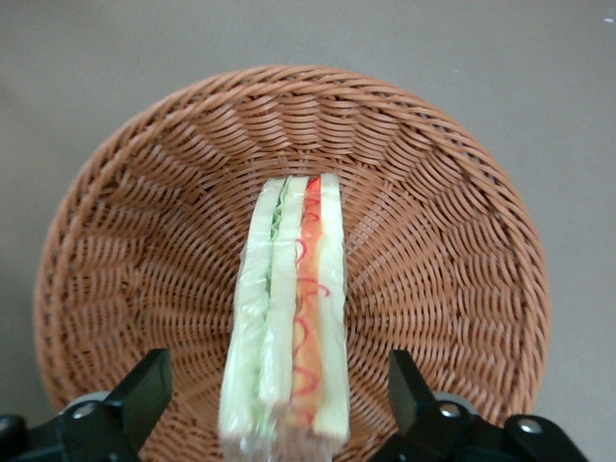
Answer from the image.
The sideways and vertical offset from the gripper's axis to the basket seen at (145, 241) is 9.7 cm left and 3.5 cm up.
Measured along the approach axis, the fingertips are short of the basket seen at (145, 241) by 9.1 cm.
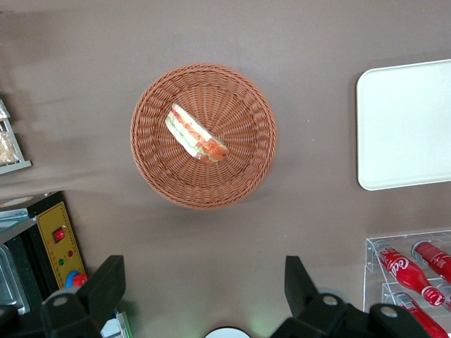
The sideways and vertical offset from the gripper's axis to the round reddish-brown wicker basket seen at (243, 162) is 5.0 cm right and 0.1 cm up.
Measured along the approach axis, the fingertips are short of the round reddish-brown wicker basket by 44.6 cm.
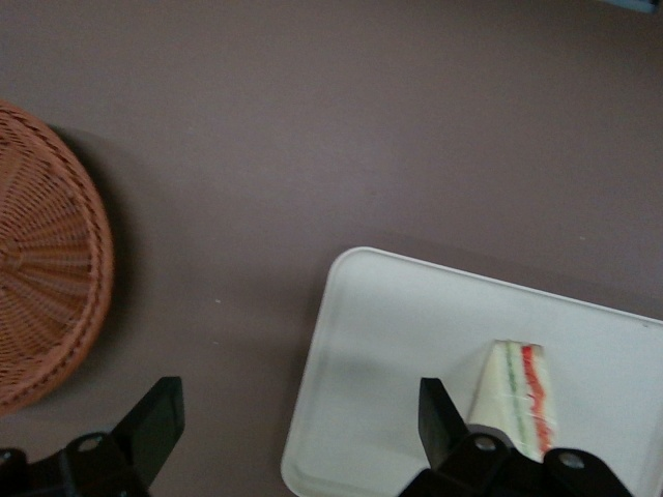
The sideways and vertical offset from the gripper's axis to the sandwich seen at (518, 399) is 17.0 cm right and 10.0 cm down.
Measured along the approach axis, the fingertips are short of the basket seen at (46, 268) by 23.5 cm.
